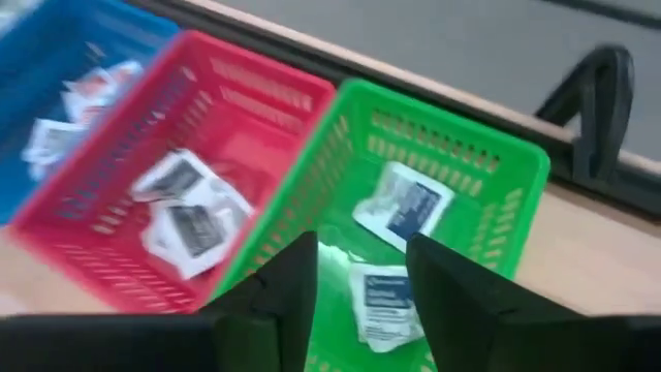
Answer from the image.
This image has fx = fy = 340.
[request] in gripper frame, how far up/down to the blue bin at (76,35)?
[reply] 2.9 in up
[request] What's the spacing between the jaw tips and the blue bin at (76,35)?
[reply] 11.2 in
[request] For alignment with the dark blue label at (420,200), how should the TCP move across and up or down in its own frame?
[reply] 1.8 in right / 1.1 in down
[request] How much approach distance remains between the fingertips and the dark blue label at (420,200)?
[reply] 4.0 in
